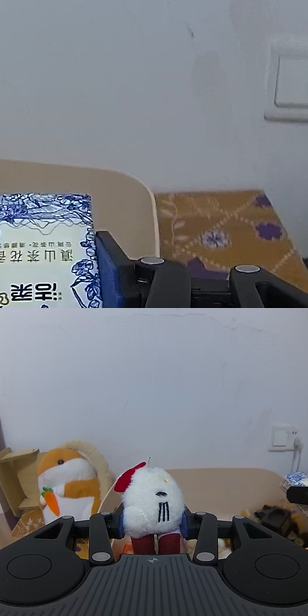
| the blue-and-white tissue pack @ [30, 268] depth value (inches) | 4.8 |
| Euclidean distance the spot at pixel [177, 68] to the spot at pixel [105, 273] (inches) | 13.8 |
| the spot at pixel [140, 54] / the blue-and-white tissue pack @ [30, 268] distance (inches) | 13.3 |
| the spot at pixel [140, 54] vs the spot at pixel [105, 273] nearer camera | spot at pixel [105, 273] |
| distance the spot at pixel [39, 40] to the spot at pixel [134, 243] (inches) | 9.3 |
